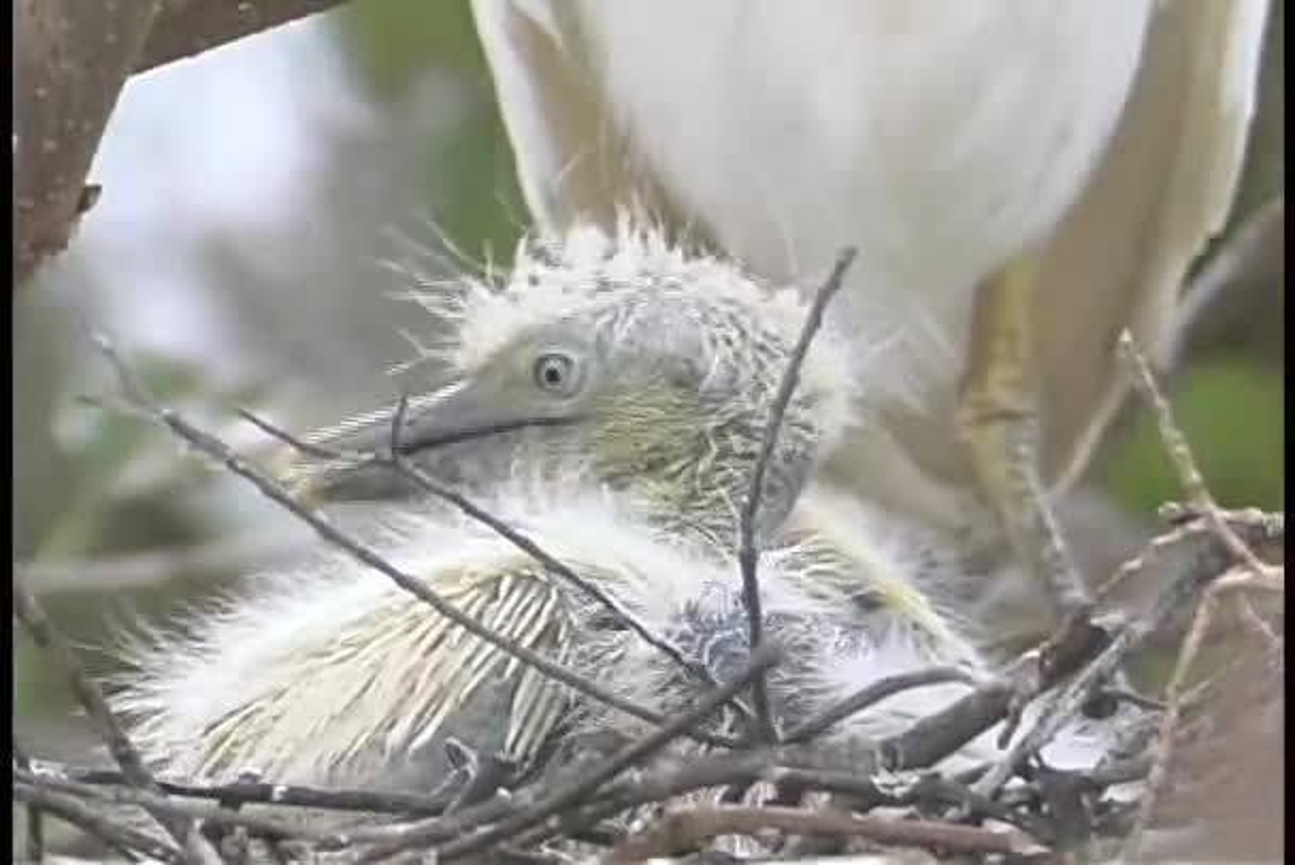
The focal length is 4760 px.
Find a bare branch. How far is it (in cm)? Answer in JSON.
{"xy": [759, 486], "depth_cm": 73.6}
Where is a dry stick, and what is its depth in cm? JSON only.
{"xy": [354, 544], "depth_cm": 73.4}
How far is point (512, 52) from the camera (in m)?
1.05
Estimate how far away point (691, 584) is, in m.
0.80
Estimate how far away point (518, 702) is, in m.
0.77
